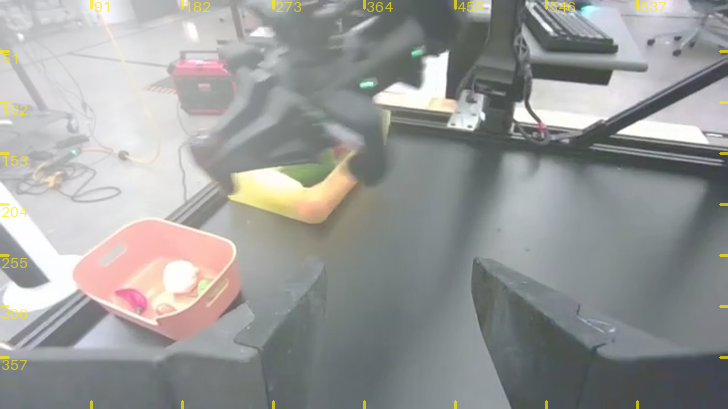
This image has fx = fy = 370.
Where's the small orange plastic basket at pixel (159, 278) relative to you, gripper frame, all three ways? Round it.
25 cm to the left, 17 cm down, 28 cm forward
